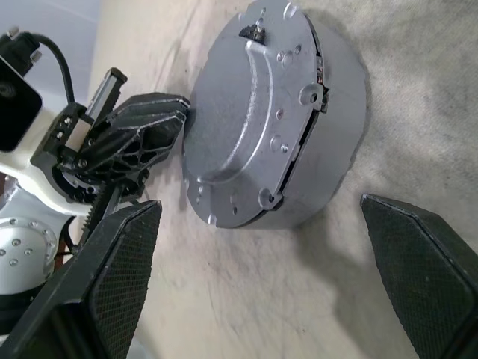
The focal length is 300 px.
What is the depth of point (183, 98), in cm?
14.4
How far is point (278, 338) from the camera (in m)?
0.134
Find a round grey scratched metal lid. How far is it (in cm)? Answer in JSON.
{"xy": [255, 167], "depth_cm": 10.6}
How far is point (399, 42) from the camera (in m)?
0.100
